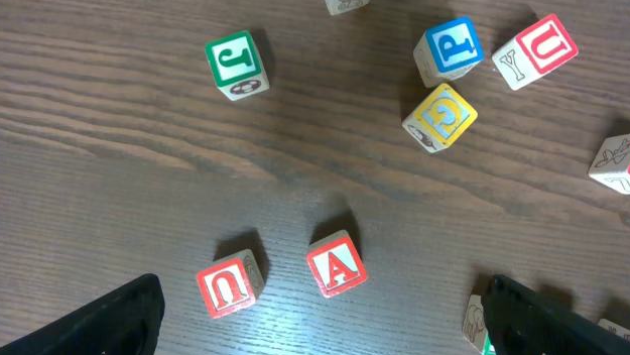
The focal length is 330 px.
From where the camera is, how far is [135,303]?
0.278ft

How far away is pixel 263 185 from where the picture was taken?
0.760ft

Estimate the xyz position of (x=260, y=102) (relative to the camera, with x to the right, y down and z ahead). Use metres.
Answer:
(-0.039, -0.053, 0.234)

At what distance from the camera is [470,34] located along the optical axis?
7.89 inches

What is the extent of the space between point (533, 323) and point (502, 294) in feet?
0.04

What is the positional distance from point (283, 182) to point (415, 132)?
96mm

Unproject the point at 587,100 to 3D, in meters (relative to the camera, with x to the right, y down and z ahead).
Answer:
(0.192, -0.055, 0.226)

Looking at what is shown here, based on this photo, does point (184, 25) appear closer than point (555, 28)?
No

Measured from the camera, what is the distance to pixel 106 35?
0.785ft

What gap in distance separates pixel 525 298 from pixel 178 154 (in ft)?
0.72

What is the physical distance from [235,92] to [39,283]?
0.643 ft

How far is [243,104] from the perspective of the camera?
0.23 meters

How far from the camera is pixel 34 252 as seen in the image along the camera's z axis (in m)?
0.23

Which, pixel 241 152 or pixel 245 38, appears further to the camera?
pixel 241 152

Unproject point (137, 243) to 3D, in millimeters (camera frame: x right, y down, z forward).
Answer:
(-126, 47, 233)

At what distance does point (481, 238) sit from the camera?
8.87 inches

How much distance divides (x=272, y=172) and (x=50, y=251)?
169 mm

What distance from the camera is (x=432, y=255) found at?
0.742ft

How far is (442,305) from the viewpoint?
225mm

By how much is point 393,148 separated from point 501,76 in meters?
0.09

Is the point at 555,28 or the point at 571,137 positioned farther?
the point at 571,137
